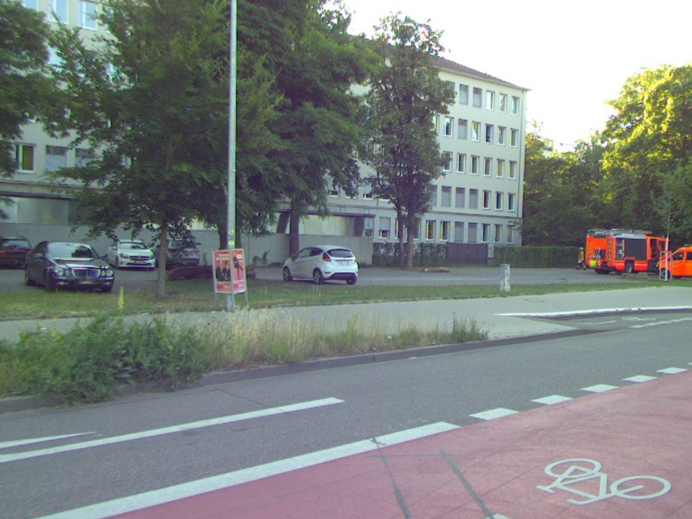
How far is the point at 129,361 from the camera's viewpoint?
7328 mm

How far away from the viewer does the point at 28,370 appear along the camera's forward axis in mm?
6817

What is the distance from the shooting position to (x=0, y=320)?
10717 mm

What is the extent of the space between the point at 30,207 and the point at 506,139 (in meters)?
46.4

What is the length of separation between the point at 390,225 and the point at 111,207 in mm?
43565

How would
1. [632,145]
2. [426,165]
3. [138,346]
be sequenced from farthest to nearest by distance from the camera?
1. [632,145]
2. [426,165]
3. [138,346]

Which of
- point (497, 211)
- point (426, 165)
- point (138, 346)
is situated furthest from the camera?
point (497, 211)

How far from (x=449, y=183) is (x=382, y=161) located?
20041 mm

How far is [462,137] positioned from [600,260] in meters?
20.7

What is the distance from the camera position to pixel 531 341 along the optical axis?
11.5m

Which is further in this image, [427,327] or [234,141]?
[234,141]

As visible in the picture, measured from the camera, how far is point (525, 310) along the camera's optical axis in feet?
52.2

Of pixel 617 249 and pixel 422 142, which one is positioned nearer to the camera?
pixel 422 142

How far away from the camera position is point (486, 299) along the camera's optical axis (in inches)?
695

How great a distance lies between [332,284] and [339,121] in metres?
5.58

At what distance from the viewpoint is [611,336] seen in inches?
487

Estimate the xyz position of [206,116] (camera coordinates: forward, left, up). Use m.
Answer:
(15.82, 3.41, 3.38)

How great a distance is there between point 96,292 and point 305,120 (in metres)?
8.58

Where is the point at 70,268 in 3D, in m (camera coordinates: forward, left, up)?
(18.07, 7.65, -0.25)

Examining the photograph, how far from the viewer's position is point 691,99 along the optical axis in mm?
54135

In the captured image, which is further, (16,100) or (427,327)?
(16,100)

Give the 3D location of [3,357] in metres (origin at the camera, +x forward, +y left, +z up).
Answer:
(6.96, 3.66, -1.01)

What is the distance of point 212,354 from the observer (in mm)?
7961
